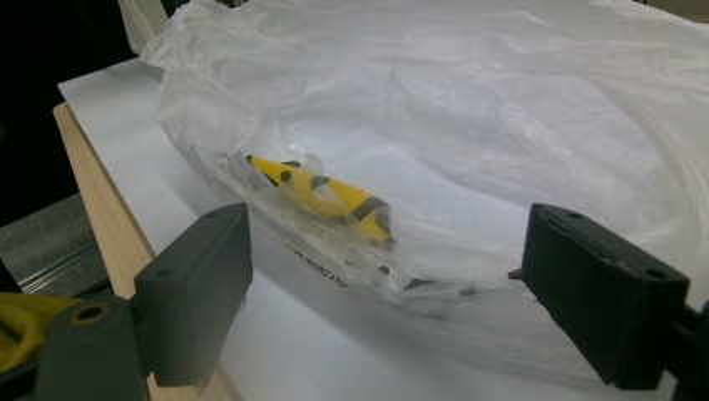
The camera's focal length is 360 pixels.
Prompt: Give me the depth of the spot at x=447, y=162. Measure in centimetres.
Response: 23.9 cm from the camera.

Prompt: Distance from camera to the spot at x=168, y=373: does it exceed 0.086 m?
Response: no

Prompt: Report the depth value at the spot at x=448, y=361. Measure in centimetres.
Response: Estimated at 14.9 cm.

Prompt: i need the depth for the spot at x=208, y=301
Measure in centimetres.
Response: About 7.4 cm.

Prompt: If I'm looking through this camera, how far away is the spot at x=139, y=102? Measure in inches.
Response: It's roughly 16.4 in from the lens.

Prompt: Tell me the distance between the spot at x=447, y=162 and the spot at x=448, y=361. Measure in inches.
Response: Estimated: 5.1 in.

